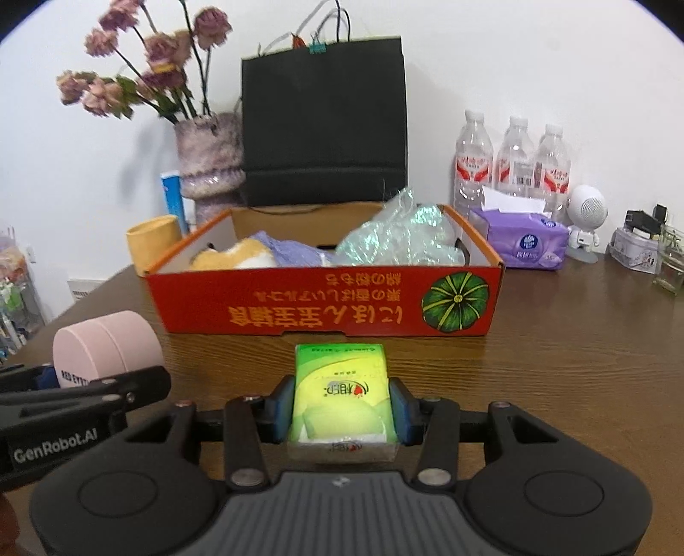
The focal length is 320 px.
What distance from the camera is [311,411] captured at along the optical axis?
0.123 metres

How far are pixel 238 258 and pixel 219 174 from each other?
0.263 metres

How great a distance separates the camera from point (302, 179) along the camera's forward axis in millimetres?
453

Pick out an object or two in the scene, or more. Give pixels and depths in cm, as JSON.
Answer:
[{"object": "black paper bag", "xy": [324, 124], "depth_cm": 40.5}, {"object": "green tissue pack", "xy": [339, 389], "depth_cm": 13.2}, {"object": "box", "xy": [299, 306], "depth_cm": 27.1}, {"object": "purple cloth", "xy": [290, 252], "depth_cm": 41.1}, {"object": "yellow plush toy", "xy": [233, 256], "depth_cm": 32.7}, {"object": "purple tissue pack", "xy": [523, 241], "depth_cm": 38.1}]

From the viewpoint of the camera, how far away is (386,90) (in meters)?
0.358

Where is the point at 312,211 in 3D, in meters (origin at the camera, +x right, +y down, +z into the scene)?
(-0.044, -0.143, 0.451)

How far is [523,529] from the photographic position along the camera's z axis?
3.7 centimetres

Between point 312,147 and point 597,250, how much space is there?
22.82 inches

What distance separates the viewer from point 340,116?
1.291 feet

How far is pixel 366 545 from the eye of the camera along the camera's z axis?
39 mm

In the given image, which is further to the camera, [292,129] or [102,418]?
[292,129]

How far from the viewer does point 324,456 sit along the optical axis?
0.377ft

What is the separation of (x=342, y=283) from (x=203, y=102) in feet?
1.408

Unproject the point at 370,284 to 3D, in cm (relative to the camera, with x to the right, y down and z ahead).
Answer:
(2.3, -2.0, 25.4)

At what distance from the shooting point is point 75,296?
955 millimetres

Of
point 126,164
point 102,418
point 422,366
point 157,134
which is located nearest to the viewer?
point 102,418

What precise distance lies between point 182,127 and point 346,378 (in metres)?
0.535

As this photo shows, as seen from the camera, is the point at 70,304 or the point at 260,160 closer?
the point at 260,160
